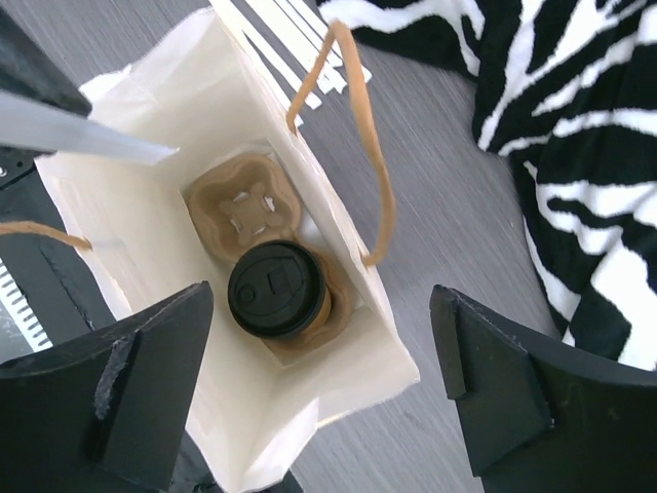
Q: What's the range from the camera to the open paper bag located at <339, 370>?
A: About 28.0 centimeters.
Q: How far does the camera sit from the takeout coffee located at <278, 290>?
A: About 34.1 centimeters.
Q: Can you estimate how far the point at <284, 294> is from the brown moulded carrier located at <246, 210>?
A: About 15.7 centimeters.
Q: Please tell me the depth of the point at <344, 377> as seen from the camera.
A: About 25.5 centimeters.
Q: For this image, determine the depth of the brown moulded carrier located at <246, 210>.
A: About 45.8 centimeters.
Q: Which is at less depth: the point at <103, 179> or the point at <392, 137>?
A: The point at <103, 179>.
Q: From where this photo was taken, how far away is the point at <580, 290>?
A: About 40.6 centimeters.
